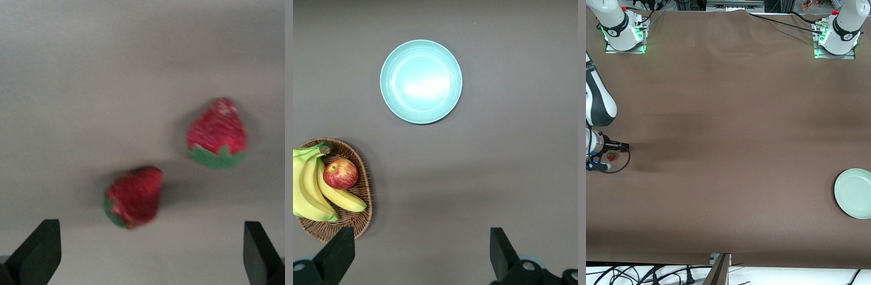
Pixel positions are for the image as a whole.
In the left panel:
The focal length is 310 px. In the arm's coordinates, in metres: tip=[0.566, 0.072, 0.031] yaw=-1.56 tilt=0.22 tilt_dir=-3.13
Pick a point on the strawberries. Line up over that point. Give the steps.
Strawberries: pixel (217, 133)
Spot straight below the gripper: (156, 209)
Offset right in the picture: about 0.033 m
Offset up in the picture: about 0.049 m
Picture right, in the arm's axes = (cos(yaw), sin(yaw)) = (cos(-1.56), sin(-1.56)) = (0.011, -1.000)
Picture up, in the arm's axes = (-sin(yaw), cos(yaw)) = (1.000, 0.011)
Move = offset right * picture right + offset up * picture up = 0.033 * (0.011, -1.000) + 0.049 * (1.000, 0.011) = (0.049, -0.032) m
Target = tip + move = (0.566, 0.072) + (0.049, -0.032) = (0.615, 0.040) m
Distance to move = sqrt(0.049^2 + (-0.032)^2) = 0.059 m
Already lined up (within 0.02 m)? 0.059 >= 0.02, so no
